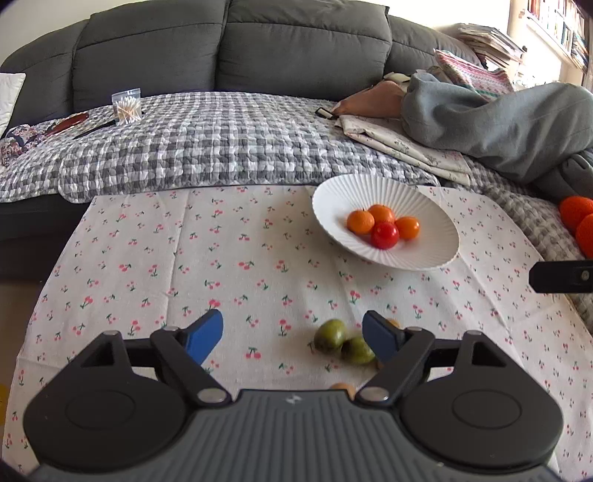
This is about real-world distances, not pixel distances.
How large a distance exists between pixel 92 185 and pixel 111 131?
6.07 inches

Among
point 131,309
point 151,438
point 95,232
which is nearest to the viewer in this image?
point 151,438

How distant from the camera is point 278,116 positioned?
22.28 inches

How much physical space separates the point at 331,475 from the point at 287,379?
7.97 inches

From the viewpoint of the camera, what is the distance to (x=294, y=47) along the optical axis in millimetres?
725

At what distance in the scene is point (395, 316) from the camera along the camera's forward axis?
284 mm

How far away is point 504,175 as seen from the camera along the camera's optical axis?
1.801 feet

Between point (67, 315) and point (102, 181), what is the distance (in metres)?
0.261

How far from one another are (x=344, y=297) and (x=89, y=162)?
1.581 ft

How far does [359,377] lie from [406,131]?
0.580 metres

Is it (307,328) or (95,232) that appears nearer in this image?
(307,328)

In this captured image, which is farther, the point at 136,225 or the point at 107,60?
the point at 107,60

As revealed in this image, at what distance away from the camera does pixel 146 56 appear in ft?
2.172

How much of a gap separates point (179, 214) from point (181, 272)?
115 millimetres

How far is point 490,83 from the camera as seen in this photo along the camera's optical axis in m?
0.588

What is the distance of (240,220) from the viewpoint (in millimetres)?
377

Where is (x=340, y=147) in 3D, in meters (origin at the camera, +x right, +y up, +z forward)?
(0.089, 0.192, 0.489)

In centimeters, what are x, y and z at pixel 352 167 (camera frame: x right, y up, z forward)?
(10.6, 14.6, 46.9)

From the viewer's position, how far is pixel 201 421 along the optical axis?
0.168ft

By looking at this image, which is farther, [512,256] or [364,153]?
[364,153]

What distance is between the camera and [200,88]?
765mm

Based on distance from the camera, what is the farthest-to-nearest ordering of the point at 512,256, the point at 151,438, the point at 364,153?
1. the point at 364,153
2. the point at 512,256
3. the point at 151,438

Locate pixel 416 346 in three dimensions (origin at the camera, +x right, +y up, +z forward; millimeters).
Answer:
(41, -33, 82)
